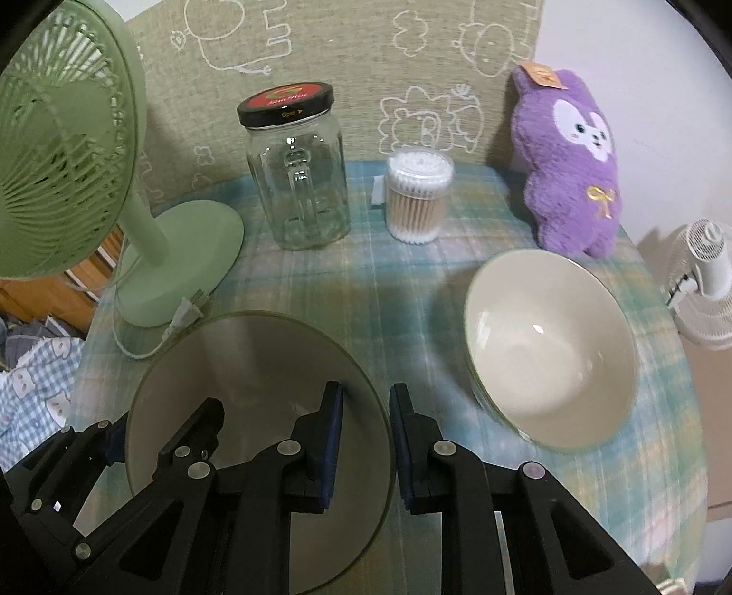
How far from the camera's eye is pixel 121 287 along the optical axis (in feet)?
0.759

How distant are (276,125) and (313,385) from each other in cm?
16.2

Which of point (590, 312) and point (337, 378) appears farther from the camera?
point (590, 312)

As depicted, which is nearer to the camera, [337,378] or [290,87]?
[337,378]

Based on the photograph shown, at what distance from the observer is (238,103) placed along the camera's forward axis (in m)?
0.249

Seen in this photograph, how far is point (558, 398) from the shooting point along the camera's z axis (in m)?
0.167

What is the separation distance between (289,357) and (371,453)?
5.8 cm

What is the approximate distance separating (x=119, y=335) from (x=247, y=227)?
18.1 centimetres

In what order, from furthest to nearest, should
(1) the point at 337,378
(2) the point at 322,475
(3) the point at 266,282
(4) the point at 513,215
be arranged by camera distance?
1. (4) the point at 513,215
2. (3) the point at 266,282
3. (1) the point at 337,378
4. (2) the point at 322,475

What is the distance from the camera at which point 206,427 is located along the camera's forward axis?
109 millimetres

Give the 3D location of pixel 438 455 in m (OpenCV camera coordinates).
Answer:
(0.020, 0.043, 0.071)

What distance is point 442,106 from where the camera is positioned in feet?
0.895

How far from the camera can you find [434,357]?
0.203 meters

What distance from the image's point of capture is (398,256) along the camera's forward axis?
0.842 ft

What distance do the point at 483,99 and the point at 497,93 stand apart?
20 mm

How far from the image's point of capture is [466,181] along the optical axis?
319mm

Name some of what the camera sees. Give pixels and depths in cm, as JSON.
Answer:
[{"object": "plaid tablecloth", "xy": [376, 297], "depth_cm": 23.4}]

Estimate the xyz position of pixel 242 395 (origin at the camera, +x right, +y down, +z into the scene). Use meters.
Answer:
(-0.068, 0.053, 0.144)
